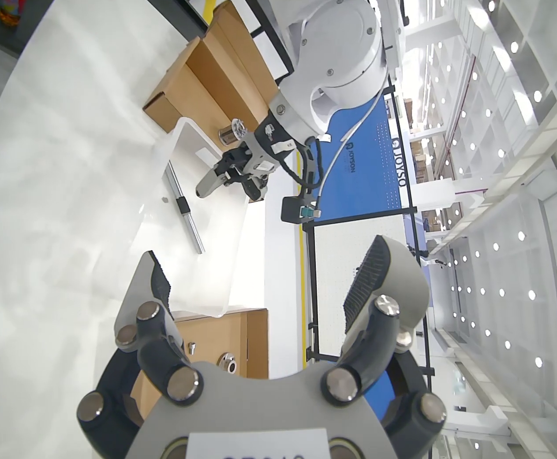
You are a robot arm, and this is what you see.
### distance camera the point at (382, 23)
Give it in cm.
~17.6 cm.

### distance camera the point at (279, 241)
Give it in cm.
~174.1 cm.

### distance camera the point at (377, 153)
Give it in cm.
~194.1 cm.

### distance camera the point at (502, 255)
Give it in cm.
~320.8 cm.

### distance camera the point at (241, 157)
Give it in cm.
~28.0 cm.

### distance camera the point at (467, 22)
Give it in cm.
~260.8 cm.

